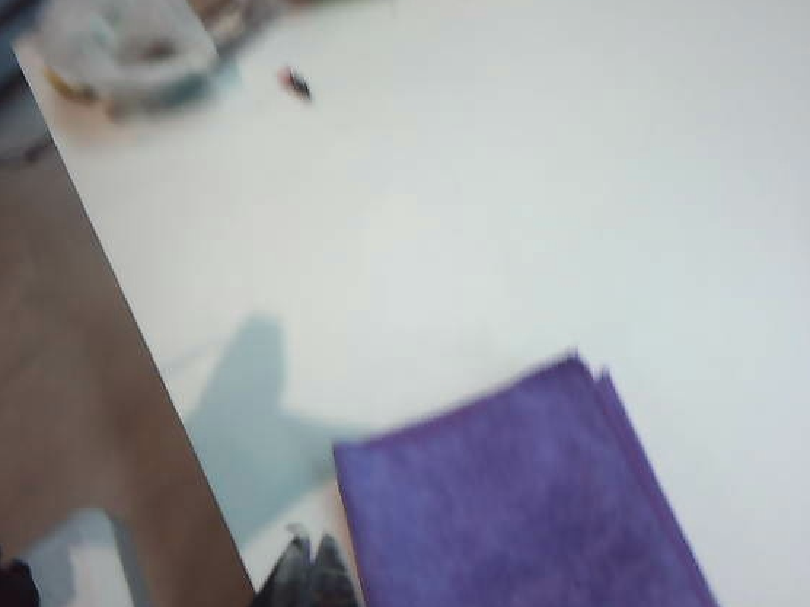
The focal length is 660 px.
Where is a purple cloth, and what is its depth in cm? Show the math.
Position in the image: (510, 516)
Edge pixels: (367, 601), (660, 491)
Span in the image = sqrt((660 - 367)^2 + (601 - 491)^2) = 313 px
True span: about 14.3 cm
Distance = focal length * true span / span in the image = 660 * 14.3 / 313 = 30.2 cm
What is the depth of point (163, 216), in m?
0.585
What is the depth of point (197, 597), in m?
1.211
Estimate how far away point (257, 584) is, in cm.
36.6
